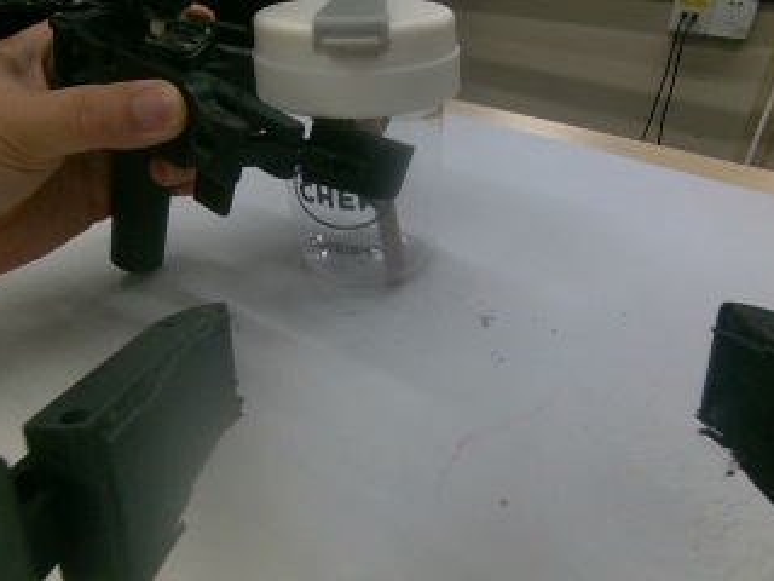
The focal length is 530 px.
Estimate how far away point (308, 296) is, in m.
0.24
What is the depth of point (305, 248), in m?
0.24
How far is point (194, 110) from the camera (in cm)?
16.0
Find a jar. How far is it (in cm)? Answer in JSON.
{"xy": [364, 236], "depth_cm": 22.5}
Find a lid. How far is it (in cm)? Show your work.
Location: (356, 59)
Edges: (255, 60), (458, 60)
Apparent size = 458 − 255 = 203 px
True size ≈ 7.4 cm
Depth = focal length × true size / apparent size = 530 × 7.4 / 203 = 19.3 cm
